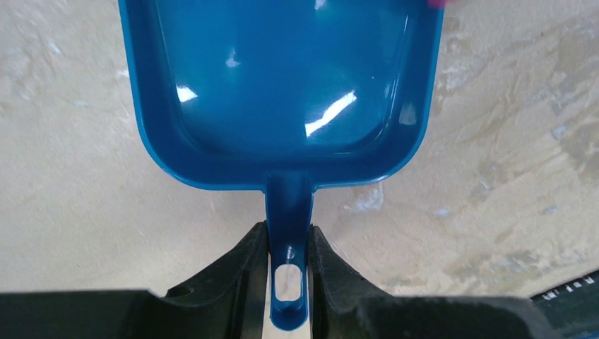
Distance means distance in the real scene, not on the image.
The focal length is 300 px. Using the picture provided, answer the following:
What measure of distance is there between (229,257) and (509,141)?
0.16 metres

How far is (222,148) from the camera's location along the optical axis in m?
0.14

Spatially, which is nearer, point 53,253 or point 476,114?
point 476,114

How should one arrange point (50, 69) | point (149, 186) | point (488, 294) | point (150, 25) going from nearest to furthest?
point (150, 25), point (50, 69), point (149, 186), point (488, 294)

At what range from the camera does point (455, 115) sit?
15.8 centimetres

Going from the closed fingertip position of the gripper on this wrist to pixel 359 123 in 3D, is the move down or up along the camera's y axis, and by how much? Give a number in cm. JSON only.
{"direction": "up", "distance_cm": 4.8}

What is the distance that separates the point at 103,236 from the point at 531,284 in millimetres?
291

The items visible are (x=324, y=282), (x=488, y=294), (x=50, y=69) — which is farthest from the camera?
(x=488, y=294)

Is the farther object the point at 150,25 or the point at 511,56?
the point at 511,56

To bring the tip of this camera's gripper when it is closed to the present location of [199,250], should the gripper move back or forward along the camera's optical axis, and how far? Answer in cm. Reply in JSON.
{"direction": "forward", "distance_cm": 4.1}

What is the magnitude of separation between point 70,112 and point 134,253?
0.297 feet

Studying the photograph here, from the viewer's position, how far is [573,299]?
220 millimetres

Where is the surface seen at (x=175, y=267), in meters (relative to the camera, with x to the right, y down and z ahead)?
(-0.083, 0.061, 0.195)

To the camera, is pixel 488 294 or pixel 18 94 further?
pixel 488 294

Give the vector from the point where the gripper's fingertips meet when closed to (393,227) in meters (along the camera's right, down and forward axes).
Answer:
(0.063, 0.010, 0.040)

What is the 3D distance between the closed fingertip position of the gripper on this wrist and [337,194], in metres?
0.04

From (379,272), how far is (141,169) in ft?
0.53

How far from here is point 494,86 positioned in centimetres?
15.2

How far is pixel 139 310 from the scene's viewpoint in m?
0.03

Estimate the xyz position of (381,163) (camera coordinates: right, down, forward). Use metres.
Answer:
(0.034, -0.004, 0.134)

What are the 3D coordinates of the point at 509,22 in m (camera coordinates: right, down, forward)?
(0.095, -0.070, 0.139)

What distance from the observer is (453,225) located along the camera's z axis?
0.622 ft

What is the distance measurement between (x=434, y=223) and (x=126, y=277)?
0.20 meters

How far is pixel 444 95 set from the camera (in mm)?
153

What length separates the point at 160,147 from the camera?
0.12 metres

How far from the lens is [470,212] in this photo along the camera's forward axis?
7.33 inches

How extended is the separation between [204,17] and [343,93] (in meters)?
0.07
